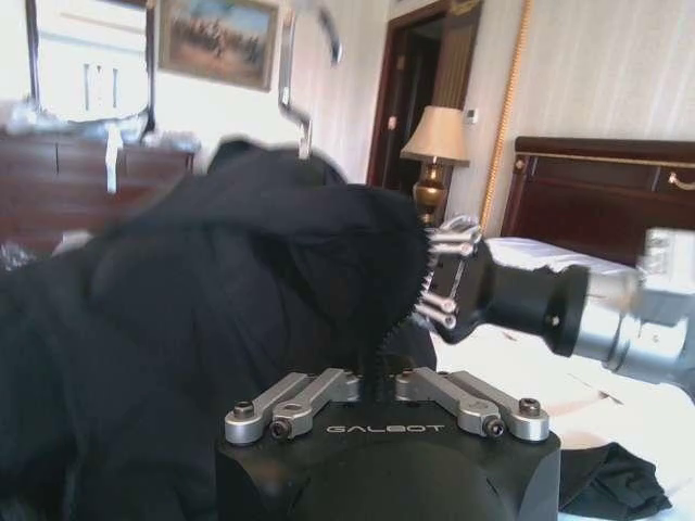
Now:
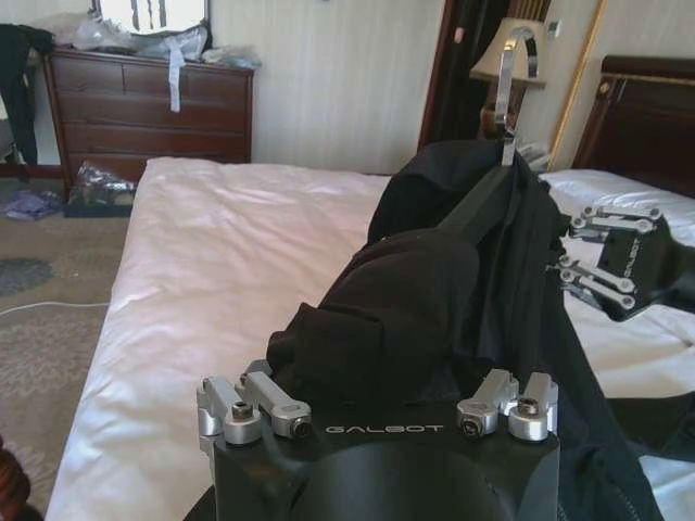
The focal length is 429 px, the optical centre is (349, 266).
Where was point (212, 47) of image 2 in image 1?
[153, 131]
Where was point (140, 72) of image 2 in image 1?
[75, 154]
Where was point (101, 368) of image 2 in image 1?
out of view
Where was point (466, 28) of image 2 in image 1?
[398, 117]
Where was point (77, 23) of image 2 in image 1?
[11, 110]
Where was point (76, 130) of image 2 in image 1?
[1, 211]
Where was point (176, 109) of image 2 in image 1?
[112, 189]
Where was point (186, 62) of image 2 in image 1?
[124, 145]
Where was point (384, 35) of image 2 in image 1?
[323, 122]
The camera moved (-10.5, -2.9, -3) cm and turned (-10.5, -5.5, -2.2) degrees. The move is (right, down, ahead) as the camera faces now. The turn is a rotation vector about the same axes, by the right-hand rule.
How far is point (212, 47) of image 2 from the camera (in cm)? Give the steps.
Same point in image 1: (153, 131)
Lens distortion: small
With the camera's turn undone = (153, 131) rotated by (10.5, 5.5, 2.2) degrees = (195, 38)
Parallax in x = 195 - 212 = -17 px
Pixels from centre = 195 - 349 = -154 px
Depth = (focal length * move right - pixels from centre * move ahead) / parallax = (429 * (-10.5) - (-154) * (-3)) / (-17) = (-4504.5 - 462) / (-17) = -4966.5 / (-17) = 292.1 cm
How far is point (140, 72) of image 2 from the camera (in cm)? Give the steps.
Same point in image 1: (75, 154)
Lens distortion: small
With the camera's turn undone = (75, 154) rotated by (10.5, 5.5, 2.2) degrees = (120, 64)
Parallax in x = 120 - 140 = -20 px
Pixels from centre = 120 - 349 = -229 px
Depth = (focal length * move right - pixels from centre * move ahead) / parallax = (429 * (-10.5) - (-229) * (-3)) / (-20) = (-4504.5 - 687) / (-20) = -5191.5 / (-20) = 259.6 cm
